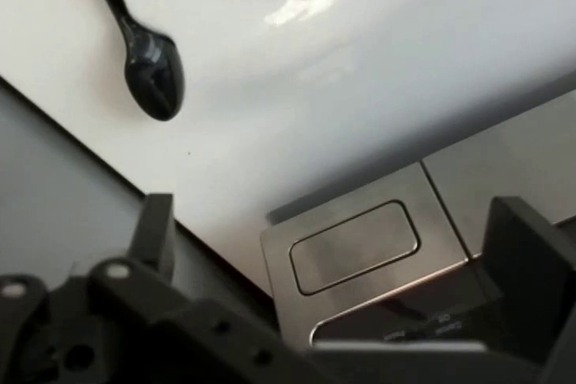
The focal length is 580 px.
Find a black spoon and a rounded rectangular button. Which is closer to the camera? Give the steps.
Black spoon: at (155, 68), depth ≈ 25.2 cm
Rounded rectangular button: at (356, 247), depth ≈ 29.9 cm
Compare the depths: 25.2 < 29.9
Closer to the camera: black spoon
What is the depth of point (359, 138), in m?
0.320
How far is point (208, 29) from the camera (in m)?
0.255
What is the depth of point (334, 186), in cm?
34.7
